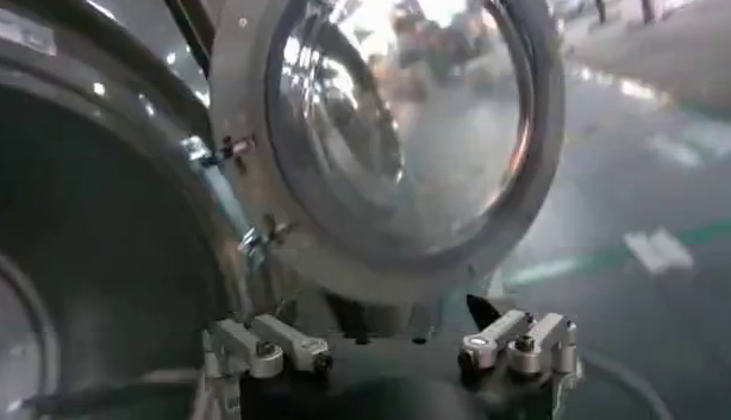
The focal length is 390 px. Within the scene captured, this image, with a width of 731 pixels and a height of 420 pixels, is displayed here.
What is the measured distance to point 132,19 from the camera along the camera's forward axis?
1.396ft

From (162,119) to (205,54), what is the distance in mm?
199

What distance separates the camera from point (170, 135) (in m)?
0.409

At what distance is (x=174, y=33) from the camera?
0.489 meters

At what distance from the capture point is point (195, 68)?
20.23 inches

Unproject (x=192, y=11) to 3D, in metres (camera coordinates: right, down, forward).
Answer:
(-0.244, -0.280, 0.553)

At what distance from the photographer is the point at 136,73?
1.259 ft

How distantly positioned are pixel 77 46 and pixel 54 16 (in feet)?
0.086

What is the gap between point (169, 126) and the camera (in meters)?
0.407

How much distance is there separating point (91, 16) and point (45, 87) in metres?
0.080

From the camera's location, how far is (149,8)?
461mm

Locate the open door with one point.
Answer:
(391, 120)

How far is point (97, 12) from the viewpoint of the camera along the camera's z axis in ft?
1.162

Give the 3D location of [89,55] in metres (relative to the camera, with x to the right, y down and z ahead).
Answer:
(-0.250, -0.140, 0.356)
